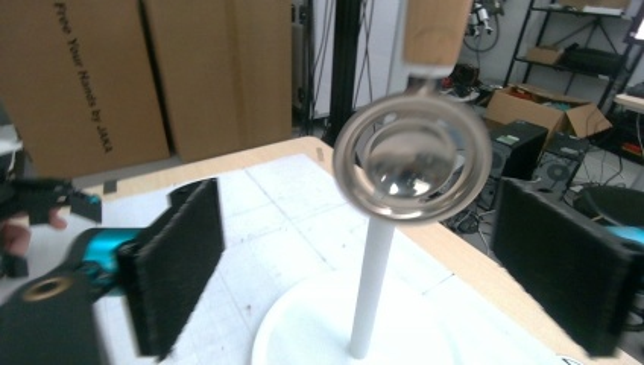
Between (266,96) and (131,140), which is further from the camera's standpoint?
(266,96)

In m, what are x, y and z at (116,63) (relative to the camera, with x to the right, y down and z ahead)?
(-1.021, -0.590, 1.629)

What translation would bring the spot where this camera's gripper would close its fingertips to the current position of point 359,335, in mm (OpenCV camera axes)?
(25, 132, 185)

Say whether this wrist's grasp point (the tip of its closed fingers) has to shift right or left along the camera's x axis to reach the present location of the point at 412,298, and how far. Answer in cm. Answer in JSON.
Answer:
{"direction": "right", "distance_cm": 9.5}

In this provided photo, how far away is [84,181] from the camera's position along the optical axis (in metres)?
1.749

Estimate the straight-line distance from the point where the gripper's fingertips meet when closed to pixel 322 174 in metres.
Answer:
0.525

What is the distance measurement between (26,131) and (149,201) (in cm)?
151.2

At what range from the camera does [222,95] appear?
192.2 cm

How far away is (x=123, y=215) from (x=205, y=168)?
7.44 inches

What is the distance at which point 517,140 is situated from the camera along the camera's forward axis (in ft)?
5.042

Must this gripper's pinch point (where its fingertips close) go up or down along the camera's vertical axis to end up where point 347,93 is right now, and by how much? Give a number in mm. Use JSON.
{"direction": "up", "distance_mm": 400}

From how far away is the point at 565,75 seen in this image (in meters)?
2.707

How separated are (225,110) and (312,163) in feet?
4.819

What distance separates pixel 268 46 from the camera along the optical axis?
1.956 metres

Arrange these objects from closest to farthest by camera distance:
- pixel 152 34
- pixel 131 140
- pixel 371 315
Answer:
pixel 371 315 → pixel 152 34 → pixel 131 140

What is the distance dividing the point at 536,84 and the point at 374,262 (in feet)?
11.079

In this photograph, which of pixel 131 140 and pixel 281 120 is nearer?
pixel 131 140

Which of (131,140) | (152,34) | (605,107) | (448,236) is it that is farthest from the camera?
(605,107)

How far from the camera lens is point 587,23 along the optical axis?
8.497 ft

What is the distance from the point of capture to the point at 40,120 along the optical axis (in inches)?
61.13

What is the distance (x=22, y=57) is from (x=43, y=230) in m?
1.441

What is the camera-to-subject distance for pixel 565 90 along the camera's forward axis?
8.933 ft

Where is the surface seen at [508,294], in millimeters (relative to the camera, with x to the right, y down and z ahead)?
(231, 139, 407)

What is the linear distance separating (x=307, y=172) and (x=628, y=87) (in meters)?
2.859

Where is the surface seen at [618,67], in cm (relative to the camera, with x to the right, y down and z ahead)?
(200.8, -77.2, 221.9)

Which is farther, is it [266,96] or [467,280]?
[266,96]

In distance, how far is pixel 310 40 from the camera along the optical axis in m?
1.762
